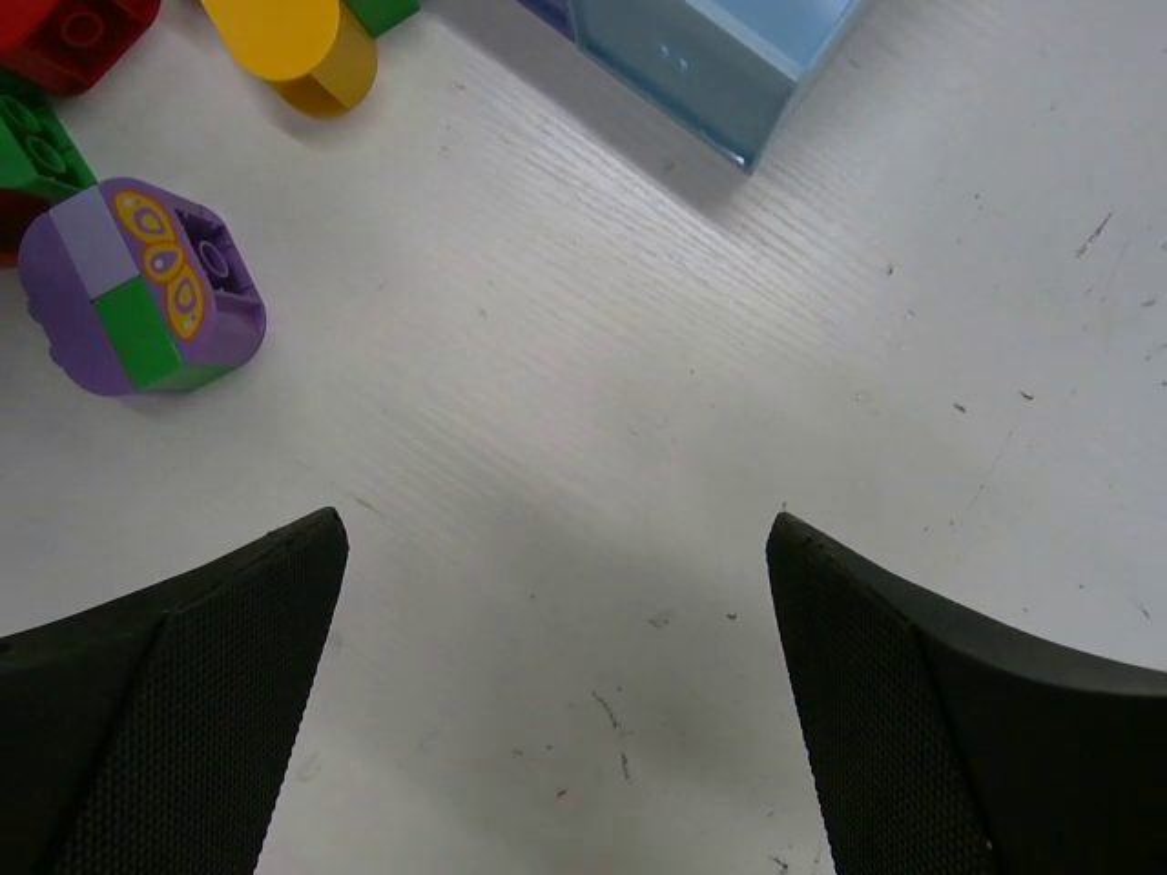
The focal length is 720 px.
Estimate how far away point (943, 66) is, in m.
0.232
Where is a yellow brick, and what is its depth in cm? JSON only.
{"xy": [292, 46], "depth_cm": 21.6}
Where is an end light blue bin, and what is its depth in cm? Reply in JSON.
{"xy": [712, 46], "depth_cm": 17.7}
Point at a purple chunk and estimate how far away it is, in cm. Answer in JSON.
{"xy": [157, 285], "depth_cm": 22.6}
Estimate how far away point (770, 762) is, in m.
0.256
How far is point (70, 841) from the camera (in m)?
0.073
